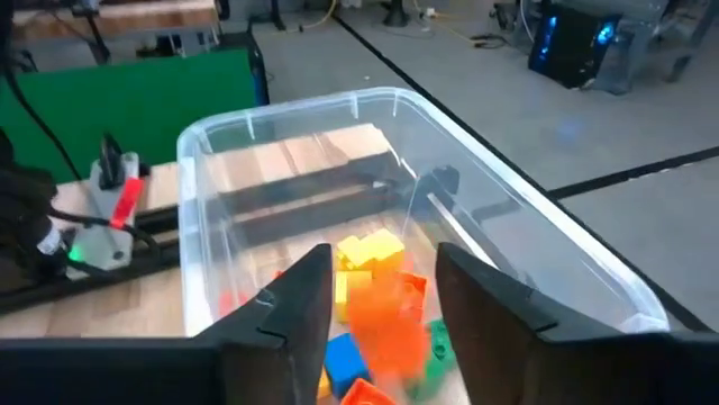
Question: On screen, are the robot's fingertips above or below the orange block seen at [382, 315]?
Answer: above

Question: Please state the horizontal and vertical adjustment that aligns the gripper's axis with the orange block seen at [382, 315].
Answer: right by 5 millimeters, then down by 95 millimeters

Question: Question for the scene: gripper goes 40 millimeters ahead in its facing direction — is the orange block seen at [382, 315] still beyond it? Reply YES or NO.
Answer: YES

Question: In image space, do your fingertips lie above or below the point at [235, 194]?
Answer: below

